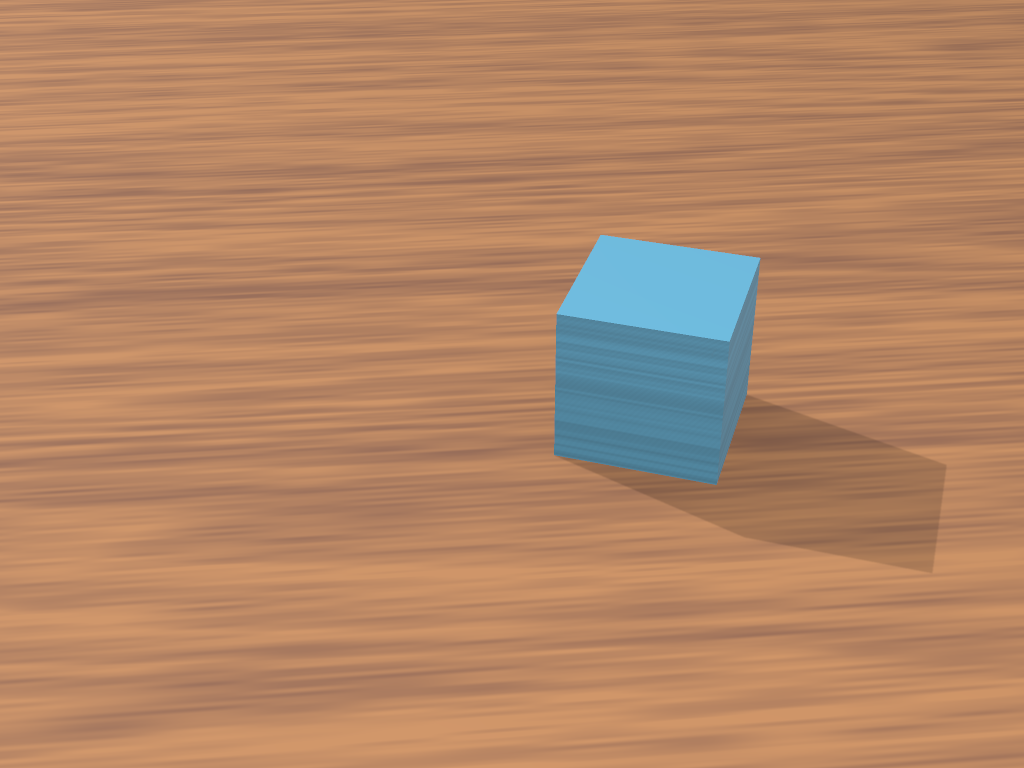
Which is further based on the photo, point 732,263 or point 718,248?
point 718,248

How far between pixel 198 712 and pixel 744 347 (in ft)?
0.465

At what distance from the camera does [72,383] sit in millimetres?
366

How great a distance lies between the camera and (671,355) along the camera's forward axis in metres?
0.318

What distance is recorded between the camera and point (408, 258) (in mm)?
416

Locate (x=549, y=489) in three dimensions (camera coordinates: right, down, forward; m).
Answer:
(0.008, 0.023, 0.331)

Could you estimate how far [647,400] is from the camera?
326mm

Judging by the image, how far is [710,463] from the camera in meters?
0.330

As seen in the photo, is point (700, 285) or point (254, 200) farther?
point (254, 200)

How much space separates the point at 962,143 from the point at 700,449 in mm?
198

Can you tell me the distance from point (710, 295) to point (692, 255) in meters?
0.018

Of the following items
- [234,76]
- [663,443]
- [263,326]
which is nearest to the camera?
[663,443]

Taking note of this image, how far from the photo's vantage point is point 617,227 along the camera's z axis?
0.431 meters

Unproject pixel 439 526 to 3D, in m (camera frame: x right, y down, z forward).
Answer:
(-0.015, 0.030, 0.321)

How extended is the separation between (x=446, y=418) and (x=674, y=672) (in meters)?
0.094

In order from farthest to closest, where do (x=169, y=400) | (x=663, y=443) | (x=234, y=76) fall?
(x=234, y=76) → (x=169, y=400) → (x=663, y=443)

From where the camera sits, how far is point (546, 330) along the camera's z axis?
0.385 metres

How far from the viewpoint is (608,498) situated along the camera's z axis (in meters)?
0.329

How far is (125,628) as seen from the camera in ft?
0.969

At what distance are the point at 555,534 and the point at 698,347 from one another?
1.91 inches

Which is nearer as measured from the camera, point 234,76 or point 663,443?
point 663,443

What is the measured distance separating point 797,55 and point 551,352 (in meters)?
0.212

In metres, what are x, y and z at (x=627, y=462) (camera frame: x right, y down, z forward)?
(0.025, 0.017, 0.337)
